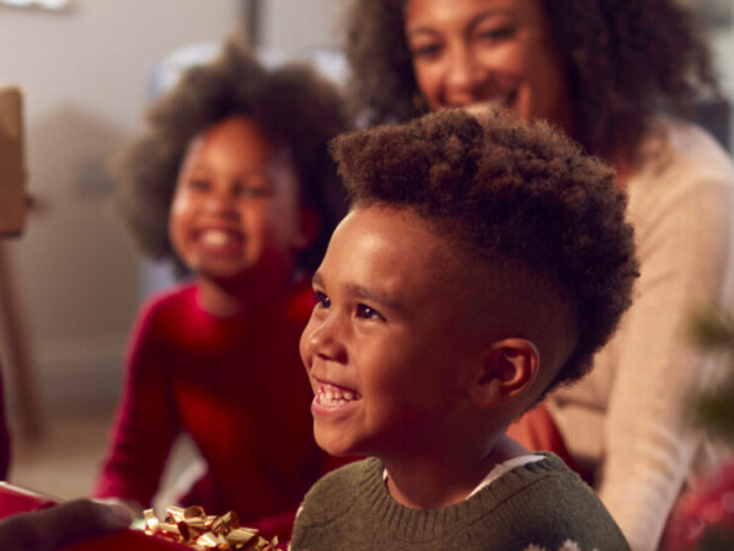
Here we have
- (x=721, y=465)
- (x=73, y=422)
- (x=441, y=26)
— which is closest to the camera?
(x=721, y=465)

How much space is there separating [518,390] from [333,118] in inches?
44.3

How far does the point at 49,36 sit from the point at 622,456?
279 cm

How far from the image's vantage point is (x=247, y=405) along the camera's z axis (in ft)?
6.76

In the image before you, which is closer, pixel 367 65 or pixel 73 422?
pixel 367 65

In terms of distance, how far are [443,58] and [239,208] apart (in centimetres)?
37

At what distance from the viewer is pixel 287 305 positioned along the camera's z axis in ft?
6.80

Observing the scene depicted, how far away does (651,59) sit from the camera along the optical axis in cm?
191

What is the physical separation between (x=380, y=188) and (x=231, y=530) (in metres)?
0.26

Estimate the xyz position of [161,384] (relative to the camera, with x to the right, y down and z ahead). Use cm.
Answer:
(-27, 14, 214)

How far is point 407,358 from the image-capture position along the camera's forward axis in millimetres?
1114

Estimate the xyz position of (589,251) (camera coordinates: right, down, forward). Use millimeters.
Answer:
(152, -16, 1139)

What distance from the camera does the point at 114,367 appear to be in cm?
439

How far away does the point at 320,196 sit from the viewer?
2.18 meters

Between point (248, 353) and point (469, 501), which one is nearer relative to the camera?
point (469, 501)

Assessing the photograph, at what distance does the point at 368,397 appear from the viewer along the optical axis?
112cm

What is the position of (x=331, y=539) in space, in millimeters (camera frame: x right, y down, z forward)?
(-26, 192, 1184)

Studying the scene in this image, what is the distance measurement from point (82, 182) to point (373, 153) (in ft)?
10.5

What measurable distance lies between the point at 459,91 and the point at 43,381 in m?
2.59

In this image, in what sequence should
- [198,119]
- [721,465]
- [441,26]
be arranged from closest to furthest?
[721,465] → [441,26] → [198,119]

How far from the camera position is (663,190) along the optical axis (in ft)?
5.90

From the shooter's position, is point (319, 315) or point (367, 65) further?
point (367, 65)

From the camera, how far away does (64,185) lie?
13.8 ft
